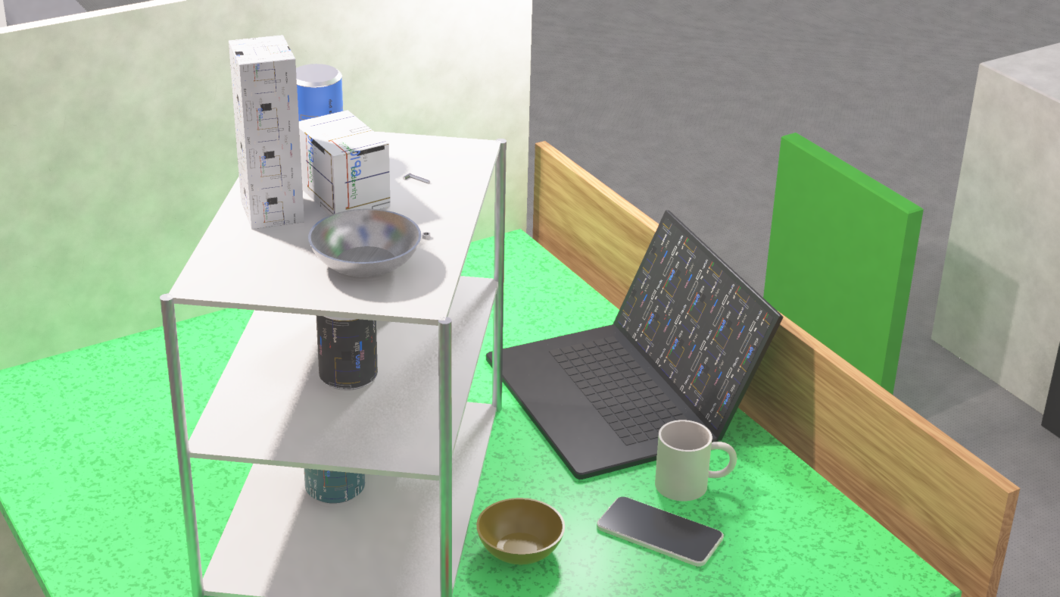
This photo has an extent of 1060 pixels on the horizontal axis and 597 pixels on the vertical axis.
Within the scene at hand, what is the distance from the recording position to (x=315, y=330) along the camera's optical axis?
218.1 centimetres

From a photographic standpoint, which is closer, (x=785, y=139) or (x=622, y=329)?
(x=622, y=329)

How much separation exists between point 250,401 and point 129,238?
0.566 meters

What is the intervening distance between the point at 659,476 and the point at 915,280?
2580 mm

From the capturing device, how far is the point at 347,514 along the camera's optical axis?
2.191 metres

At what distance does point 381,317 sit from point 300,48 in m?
0.809

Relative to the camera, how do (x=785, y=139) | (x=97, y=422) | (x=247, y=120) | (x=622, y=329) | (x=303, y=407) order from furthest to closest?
1. (x=785, y=139)
2. (x=622, y=329)
3. (x=97, y=422)
4. (x=303, y=407)
5. (x=247, y=120)

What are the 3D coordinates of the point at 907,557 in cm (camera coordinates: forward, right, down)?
(215.5, 49.3, 33.8)

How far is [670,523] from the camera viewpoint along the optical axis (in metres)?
2.189

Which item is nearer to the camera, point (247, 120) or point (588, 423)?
point (247, 120)

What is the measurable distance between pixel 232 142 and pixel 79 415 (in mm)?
469

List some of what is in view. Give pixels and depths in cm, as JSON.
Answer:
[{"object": "laptop", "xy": [646, 359], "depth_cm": 251.9}, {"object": "box", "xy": [344, 164], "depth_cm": 196.4}]

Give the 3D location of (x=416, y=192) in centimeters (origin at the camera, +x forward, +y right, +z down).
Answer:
(206.4, -14.2, -13.2)

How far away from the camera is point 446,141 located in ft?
7.191

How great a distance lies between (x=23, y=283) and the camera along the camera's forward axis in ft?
7.982

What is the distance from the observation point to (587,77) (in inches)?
228.53

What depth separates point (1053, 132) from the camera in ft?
12.542

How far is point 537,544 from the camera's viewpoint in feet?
7.066
